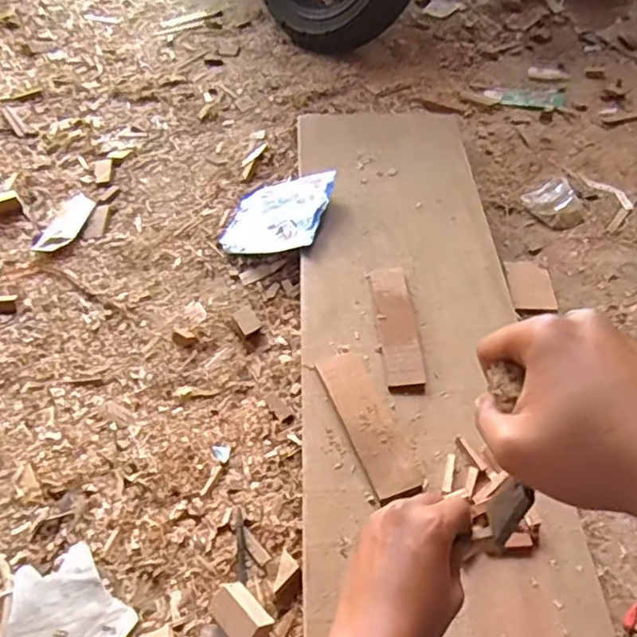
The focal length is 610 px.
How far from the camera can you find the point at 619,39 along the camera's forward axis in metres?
1.314

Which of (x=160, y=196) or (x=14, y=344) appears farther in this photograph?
(x=160, y=196)

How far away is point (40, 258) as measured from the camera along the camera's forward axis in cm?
92.4

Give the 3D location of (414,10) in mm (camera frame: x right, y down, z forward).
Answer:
(231, -741, 1478)

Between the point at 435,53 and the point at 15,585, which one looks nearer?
the point at 15,585

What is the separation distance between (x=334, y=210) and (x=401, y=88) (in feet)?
1.470

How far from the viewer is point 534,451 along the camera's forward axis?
27.6 cm

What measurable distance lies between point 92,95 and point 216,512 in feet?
3.048

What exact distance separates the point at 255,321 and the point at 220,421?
0.491 ft

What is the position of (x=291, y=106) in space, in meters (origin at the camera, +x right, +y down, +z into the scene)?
(-0.053, -0.411, 1.187)

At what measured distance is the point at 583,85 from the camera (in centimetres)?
120.5

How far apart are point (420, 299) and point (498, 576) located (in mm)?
351

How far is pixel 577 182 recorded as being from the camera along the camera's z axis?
1.029m

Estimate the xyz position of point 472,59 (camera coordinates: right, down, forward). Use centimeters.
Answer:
(32.8, -55.1, 130.5)

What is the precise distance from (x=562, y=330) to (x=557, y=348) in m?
0.011

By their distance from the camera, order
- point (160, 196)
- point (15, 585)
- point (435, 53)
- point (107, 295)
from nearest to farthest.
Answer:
point (15, 585) < point (107, 295) < point (160, 196) < point (435, 53)

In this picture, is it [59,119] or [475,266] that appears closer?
[475,266]

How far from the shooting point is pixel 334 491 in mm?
633

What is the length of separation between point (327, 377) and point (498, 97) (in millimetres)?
760

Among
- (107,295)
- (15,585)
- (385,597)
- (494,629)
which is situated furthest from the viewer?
(107,295)

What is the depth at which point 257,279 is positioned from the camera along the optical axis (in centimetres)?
90.3

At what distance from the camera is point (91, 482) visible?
69.4 cm

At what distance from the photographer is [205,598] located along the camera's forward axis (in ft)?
2.023
